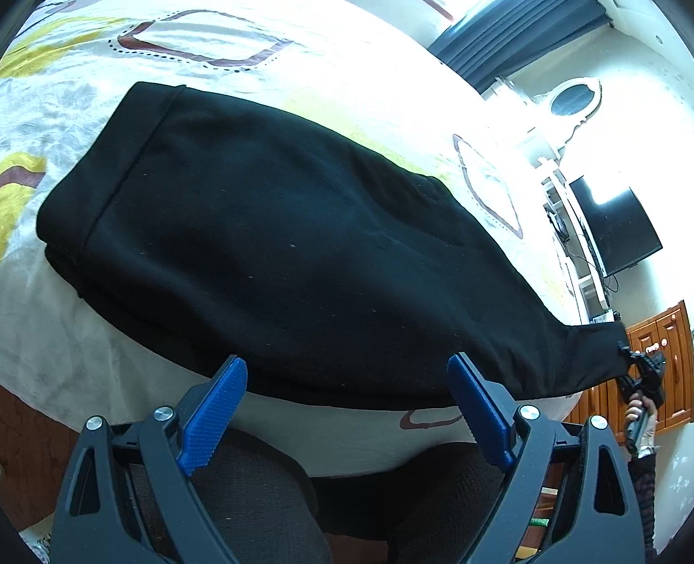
Operator: Which of the spot at pixel (x=122, y=241) and the spot at pixel (x=482, y=307) is the camera farther from? Answer in a sentence.
Robot: The spot at pixel (x=482, y=307) is more distant.
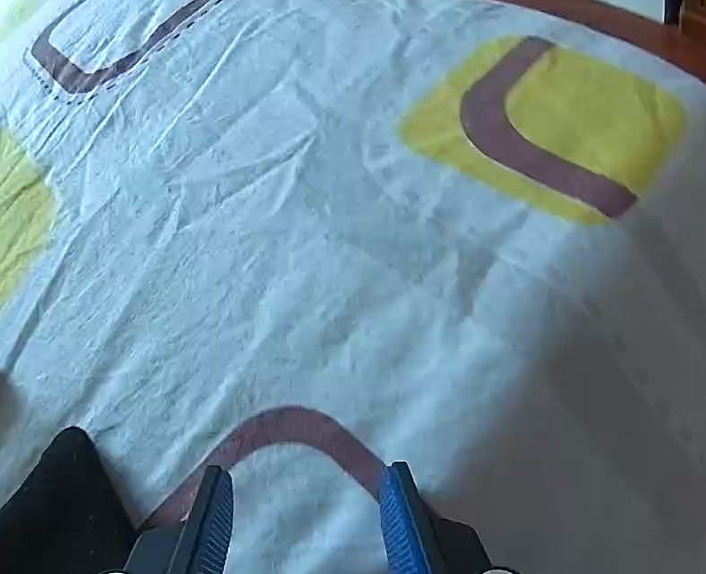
Operator: Which of the spot at pixel (x=291, y=362) and the spot at pixel (x=164, y=62) is the camera farther from? Answer in a sentence.
Robot: The spot at pixel (x=164, y=62) is more distant.
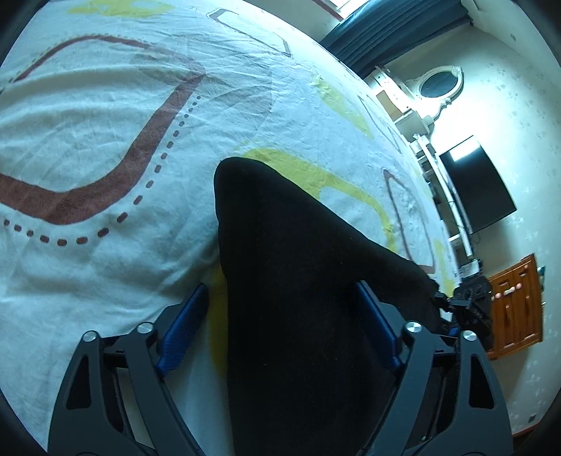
Operator: Which of the spot at pixel (x=229, y=134) and the spot at pixel (x=217, y=380) is the camera farther from? Answer in a sentence.
Robot: The spot at pixel (x=229, y=134) is more distant.
